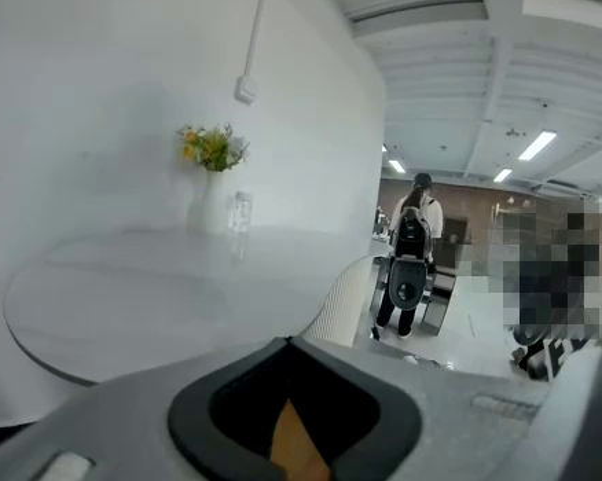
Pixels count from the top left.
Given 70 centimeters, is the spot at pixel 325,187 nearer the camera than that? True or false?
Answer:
False
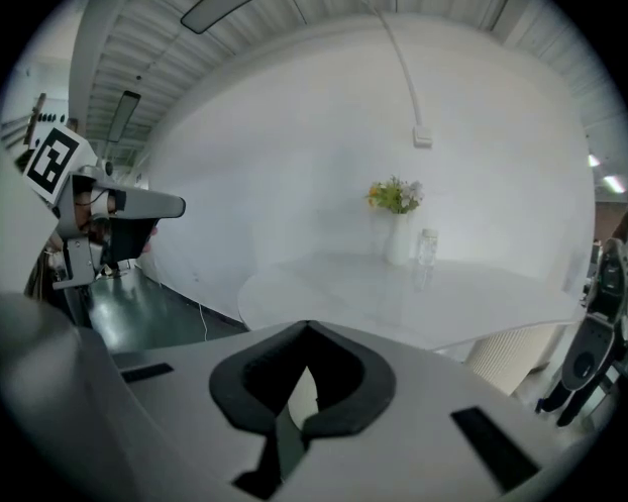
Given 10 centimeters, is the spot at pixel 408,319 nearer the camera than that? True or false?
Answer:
False
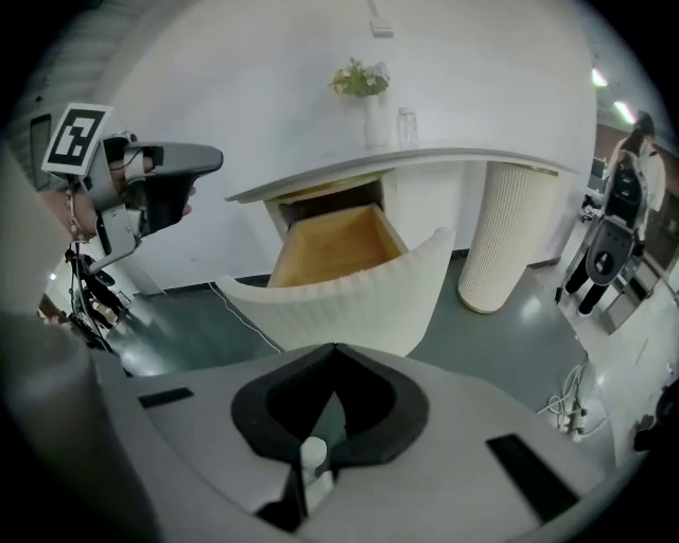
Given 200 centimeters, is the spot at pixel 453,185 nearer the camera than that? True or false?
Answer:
True
